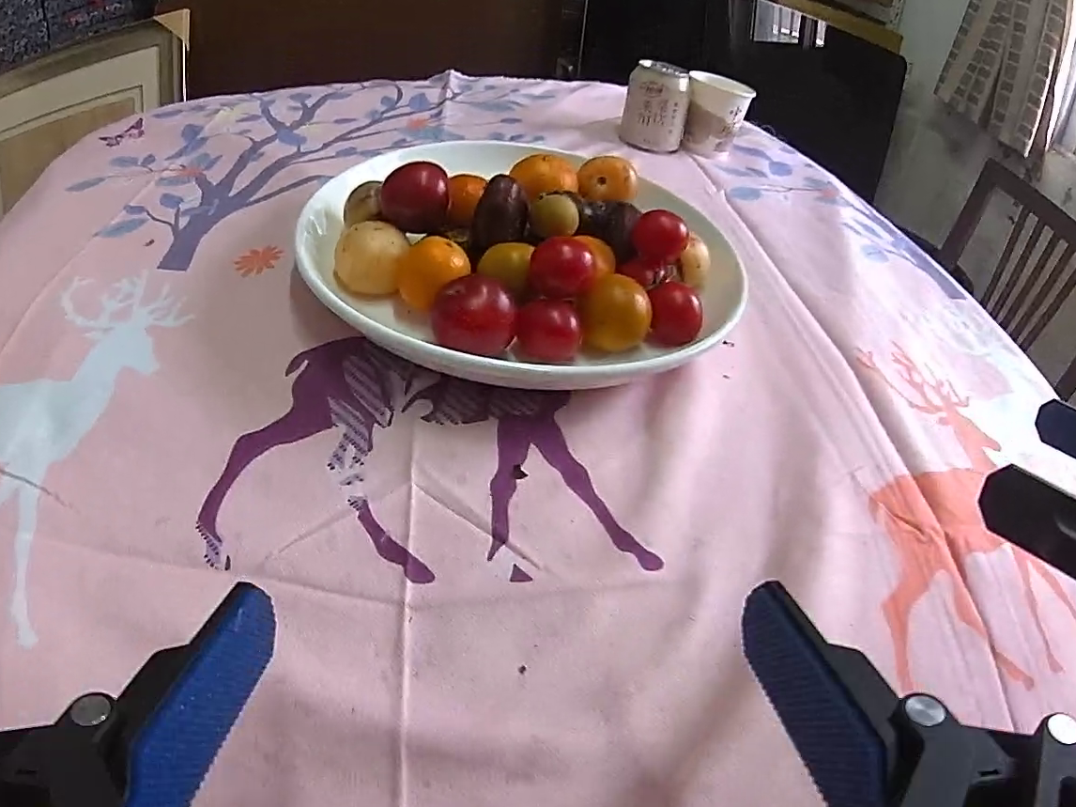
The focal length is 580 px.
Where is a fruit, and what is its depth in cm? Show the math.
Location: (434, 261)
Edge pixels: (400, 296), (455, 245)
Apparent span = sqrt((455 - 400)**2 + (296 - 245)**2) = 75 px
Physical span ~ 3.7 cm
Depth = focal length * physical span / apparent span = 580 * 3.7 / 75 = 28.6 cm
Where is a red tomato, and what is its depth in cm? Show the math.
Location: (549, 333)
Edge pixels: (515, 330), (581, 330)
Apparent span = 581 - 515 = 66 px
Physical span ~ 3.0 cm
Depth = focal length * physical span / apparent span = 580 * 3.0 / 66 = 26.4 cm
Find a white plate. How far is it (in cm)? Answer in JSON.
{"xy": [476, 160], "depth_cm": 38.9}
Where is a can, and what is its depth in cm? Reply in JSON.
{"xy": [653, 121], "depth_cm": 50.9}
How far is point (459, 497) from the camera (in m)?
0.23
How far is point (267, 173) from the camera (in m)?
0.41
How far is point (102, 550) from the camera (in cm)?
18.2
